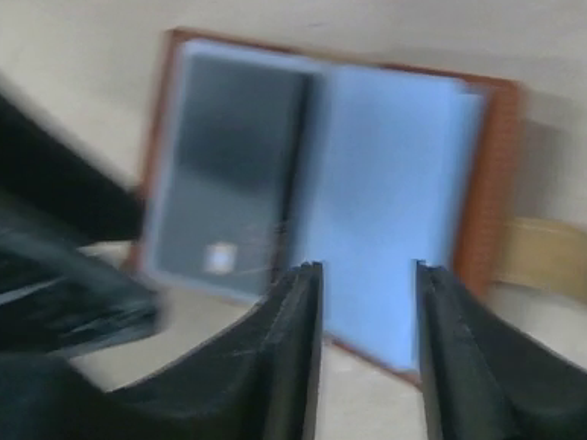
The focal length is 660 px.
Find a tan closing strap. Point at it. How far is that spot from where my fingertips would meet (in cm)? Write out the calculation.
Where the fingertips would meet: at (371, 251), depth ≈ 14.8 cm
Tan closing strap: at (558, 261), depth ≈ 22.5 cm
Ahead = object depth - fingertip depth = 22.5 - 14.8 = 7.7 cm
Right of the fingertips ≈ 6.3 cm
Down from the fingertips ≈ 1.7 cm
Distance = sqrt(ahead^2 + right^2 + down^2) = sqrt(7.7^2 + 6.3^2 + 1.7^2) = 10.1 cm
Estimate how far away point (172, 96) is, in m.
0.27
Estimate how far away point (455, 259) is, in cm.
22.6
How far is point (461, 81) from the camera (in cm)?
23.1
